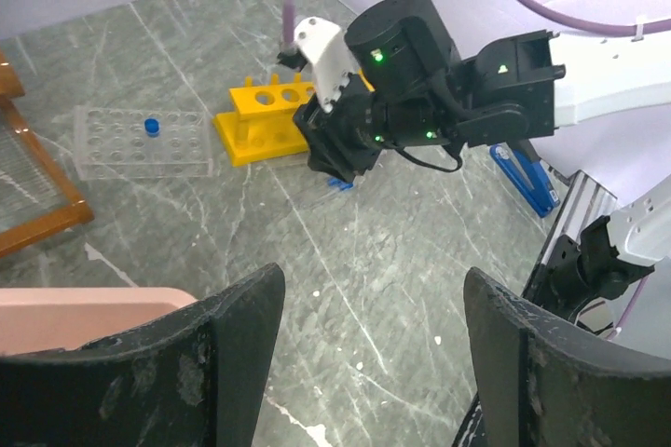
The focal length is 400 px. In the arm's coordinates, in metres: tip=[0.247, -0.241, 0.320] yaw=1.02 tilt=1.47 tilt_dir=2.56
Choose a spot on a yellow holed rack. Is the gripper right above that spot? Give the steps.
Yellow holed rack: at (257, 129)
Going straight down, the gripper lands at: (269, 404)
Offset right in the picture ≈ -0.072 m
Offset up in the picture ≈ 0.297 m
Picture right, in the arm's axes = (cos(yaw), sin(yaw)) = (cos(1.02), sin(1.02)) = (0.523, 0.852)
Picture up, in the arm's axes = (-sin(yaw), cos(yaw)) = (-0.852, 0.523)
Move = offset right · picture right + offset up · picture up = -0.072 · (0.523, 0.852) + 0.297 · (-0.852, 0.523) = (-0.291, 0.094) m
Goal = tip + move = (0.247, -0.241) + (-0.291, 0.094) = (-0.044, -0.147) m
Distance to move = √((-0.291)² + 0.094²) = 0.306 m
Lined up (within 0.02 m)? 0.306 ≥ 0.02, so no
